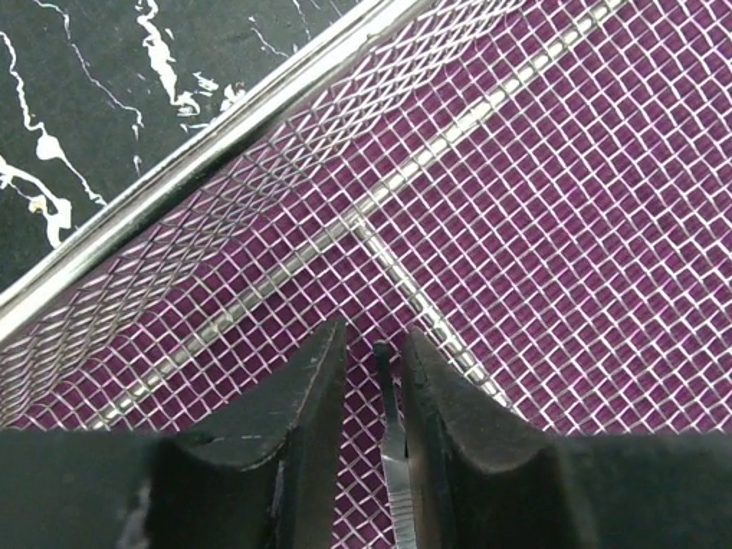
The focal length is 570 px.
What's the range from the camera to the point at (x=528, y=321)? -> 15.1 cm
how far away is the point at (x=46, y=375) from the camera in this shot -> 13.7 cm
Please report the distance between the lens and the point at (x=36, y=89). -> 15.6 cm
If you stretched a string from the point at (x=420, y=16) straight to the point at (x=360, y=22), how long would it be? -> 2.0 cm
Tell me the distance from the viewpoint to the point at (x=420, y=16). -> 10.0 cm
depth check: the point at (x=367, y=163) vs the point at (x=360, y=22), which is farther -> the point at (x=367, y=163)
How far is the point at (x=36, y=89) from the point at (x=482, y=94)? -> 12.2 cm
How far does the point at (x=482, y=94) lie from the point of view of this shot? -> 14.6 cm
